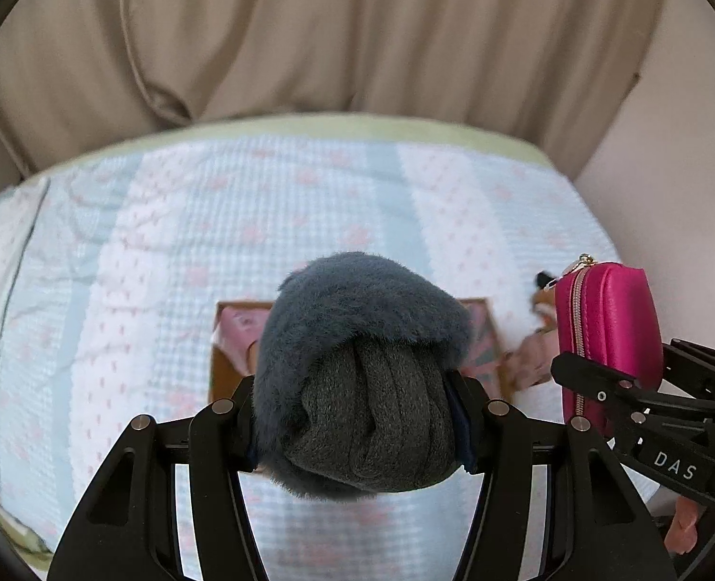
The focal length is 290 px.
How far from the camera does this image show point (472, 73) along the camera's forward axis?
571 millimetres

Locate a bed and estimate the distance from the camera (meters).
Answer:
(171,251), 0.417 meters

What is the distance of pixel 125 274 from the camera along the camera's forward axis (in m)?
0.39

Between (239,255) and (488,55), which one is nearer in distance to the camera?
(239,255)

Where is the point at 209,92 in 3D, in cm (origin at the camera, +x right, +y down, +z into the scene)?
(-36.4, -47.7, 52.4)

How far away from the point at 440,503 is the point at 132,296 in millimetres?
532

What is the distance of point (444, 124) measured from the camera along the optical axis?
27.48 inches

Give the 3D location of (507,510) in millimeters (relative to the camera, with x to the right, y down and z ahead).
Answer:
(29, 43, 39)

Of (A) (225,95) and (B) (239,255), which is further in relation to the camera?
(A) (225,95)

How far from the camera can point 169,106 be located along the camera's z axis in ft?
1.65

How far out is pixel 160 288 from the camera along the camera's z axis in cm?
38.4

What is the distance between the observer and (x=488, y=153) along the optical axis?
63.8 centimetres

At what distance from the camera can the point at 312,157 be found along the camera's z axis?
1.813 feet

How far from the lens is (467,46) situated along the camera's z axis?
0.50 metres

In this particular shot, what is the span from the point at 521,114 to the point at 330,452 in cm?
102.1

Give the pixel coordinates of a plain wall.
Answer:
(670, 142)

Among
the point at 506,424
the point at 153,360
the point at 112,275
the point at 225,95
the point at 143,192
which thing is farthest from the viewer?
the point at 225,95

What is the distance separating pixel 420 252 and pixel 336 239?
0.14 m

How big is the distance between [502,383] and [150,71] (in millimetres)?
883
